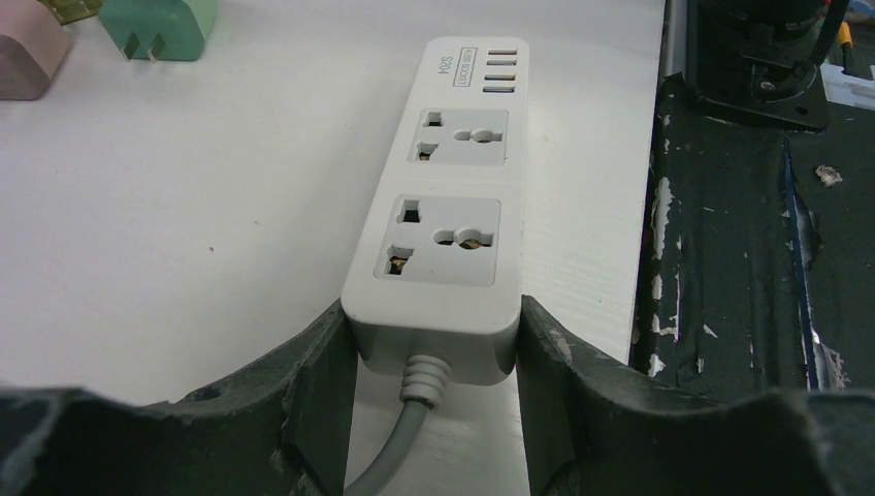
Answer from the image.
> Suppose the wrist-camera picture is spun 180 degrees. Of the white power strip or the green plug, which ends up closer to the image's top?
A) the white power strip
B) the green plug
A)
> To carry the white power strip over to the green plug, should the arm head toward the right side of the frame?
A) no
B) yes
A)
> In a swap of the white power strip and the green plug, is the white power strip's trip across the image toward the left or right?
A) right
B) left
B)
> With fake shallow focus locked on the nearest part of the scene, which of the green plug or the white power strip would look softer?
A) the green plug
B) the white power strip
A)
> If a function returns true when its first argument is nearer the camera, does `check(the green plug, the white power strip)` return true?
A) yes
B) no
B)
